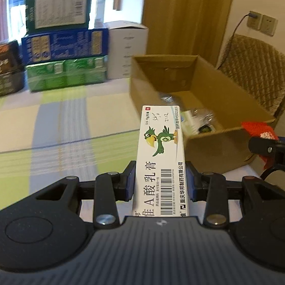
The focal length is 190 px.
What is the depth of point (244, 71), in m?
0.83
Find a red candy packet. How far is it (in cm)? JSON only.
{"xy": [259, 130], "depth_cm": 20.4}
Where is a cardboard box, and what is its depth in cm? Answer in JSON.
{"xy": [221, 89], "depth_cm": 48.5}
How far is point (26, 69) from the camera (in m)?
0.46
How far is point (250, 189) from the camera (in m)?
0.08
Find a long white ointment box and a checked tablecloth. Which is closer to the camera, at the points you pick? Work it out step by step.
Long white ointment box: at (161, 155), depth ~ 14.7 cm
Checked tablecloth: at (38, 122), depth ~ 41.7 cm
Depths: 14.7 < 41.7
Closer: long white ointment box
